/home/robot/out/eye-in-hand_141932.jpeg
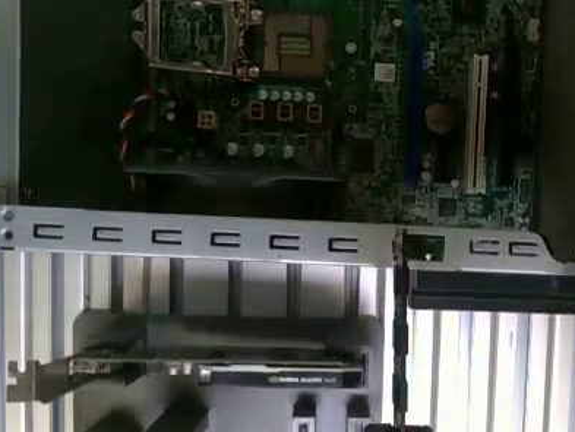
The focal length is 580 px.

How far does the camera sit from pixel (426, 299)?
Somewhere near 24.3 cm.
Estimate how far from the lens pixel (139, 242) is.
The depth is 22.4 cm.
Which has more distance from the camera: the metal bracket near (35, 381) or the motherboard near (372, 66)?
The motherboard is further away.
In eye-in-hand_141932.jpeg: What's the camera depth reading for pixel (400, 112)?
About 37.3 cm from the camera.
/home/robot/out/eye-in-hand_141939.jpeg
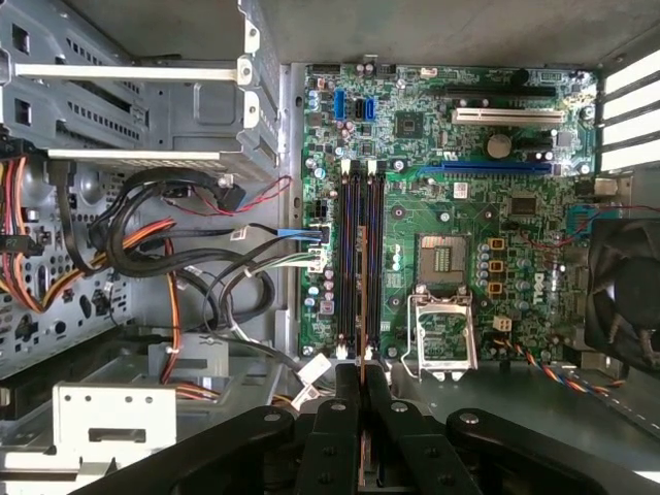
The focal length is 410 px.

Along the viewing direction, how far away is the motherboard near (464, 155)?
I'd estimate 33.5 cm.
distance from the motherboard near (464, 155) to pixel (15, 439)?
I get 34.9 cm.
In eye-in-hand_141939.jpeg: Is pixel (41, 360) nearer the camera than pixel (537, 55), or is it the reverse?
Pretty sure it's pixel (41, 360).
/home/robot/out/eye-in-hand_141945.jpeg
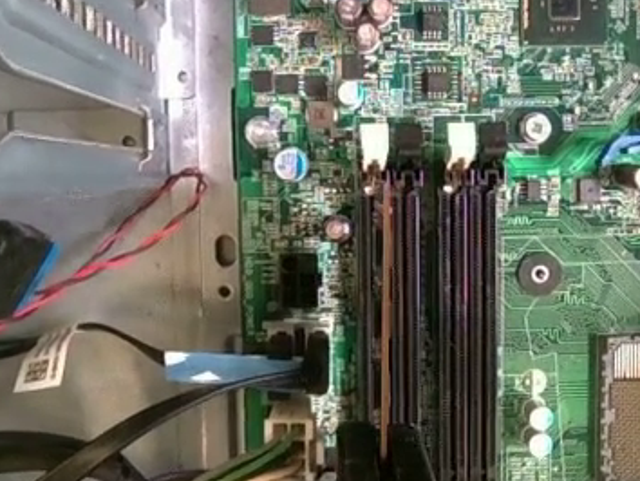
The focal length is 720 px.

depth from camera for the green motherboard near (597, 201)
Somewhere near 18.9 cm.
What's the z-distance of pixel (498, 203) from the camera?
About 18.9 cm from the camera.
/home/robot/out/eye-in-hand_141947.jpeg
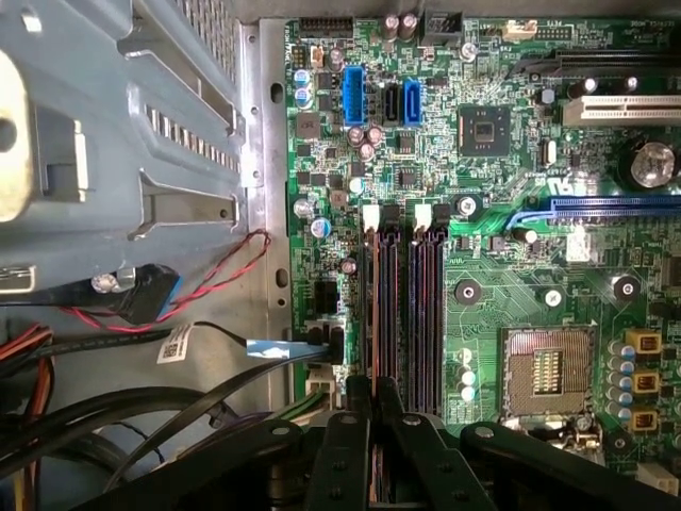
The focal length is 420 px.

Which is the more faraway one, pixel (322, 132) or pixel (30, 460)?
Probably pixel (322, 132).
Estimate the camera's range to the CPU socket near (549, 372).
Around 19.5 cm.
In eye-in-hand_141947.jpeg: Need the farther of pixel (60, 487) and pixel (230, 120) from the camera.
Pixel (60, 487) sits farther back.
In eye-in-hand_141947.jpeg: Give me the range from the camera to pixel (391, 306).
About 18.5 cm from the camera.
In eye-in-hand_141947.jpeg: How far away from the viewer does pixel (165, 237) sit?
That's 9.8 cm.
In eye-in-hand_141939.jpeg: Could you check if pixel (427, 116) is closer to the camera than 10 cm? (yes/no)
no
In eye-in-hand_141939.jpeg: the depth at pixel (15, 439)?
Somewhere near 20.7 cm.
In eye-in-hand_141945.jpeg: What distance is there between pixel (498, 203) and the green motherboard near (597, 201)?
Somewhere around 2.7 cm.
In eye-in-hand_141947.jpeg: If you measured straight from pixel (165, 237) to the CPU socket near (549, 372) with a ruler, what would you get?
Close to 17.9 cm.
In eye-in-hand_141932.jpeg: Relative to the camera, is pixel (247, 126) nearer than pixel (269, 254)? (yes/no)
no
